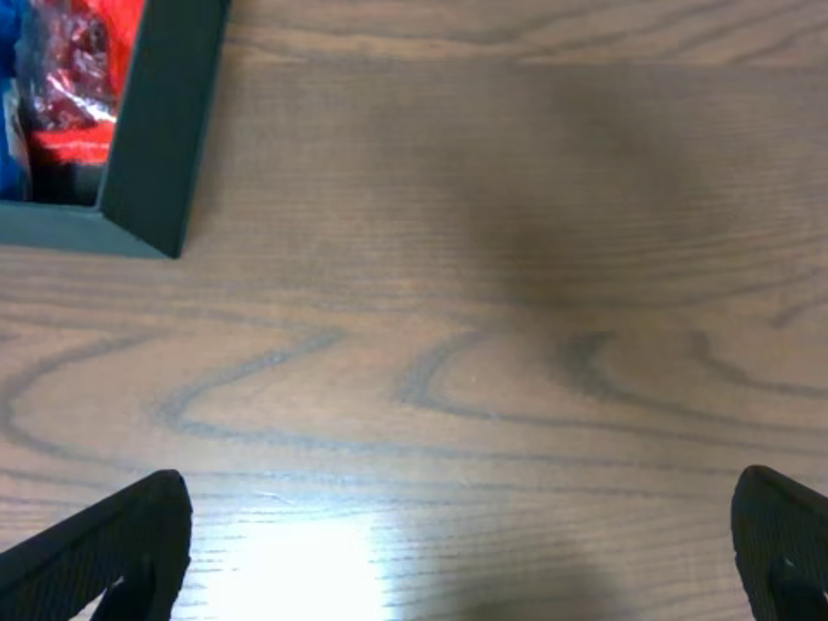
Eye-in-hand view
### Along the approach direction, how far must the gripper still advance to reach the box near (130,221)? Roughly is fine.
about 19 centimeters

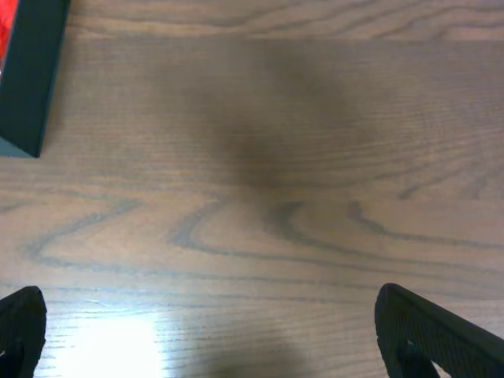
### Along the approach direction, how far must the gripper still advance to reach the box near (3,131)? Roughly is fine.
about 19 centimeters

